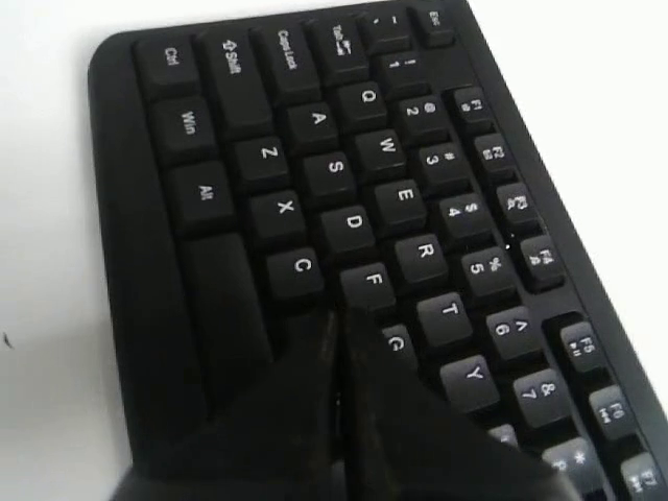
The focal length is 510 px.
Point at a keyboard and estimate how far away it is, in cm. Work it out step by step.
Pixel: (297, 162)
Edges: (109, 298), (580, 244)
Apparent span = √((580 - 109)² + (298 - 244)²) = 474 px
Physical span ≈ 14.5 cm
Depth = focal length × physical span / apparent span = 510 × 14.5 / 474 = 15.6 cm
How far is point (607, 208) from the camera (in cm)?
19.7
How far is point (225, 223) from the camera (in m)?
0.15
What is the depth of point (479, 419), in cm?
14.1
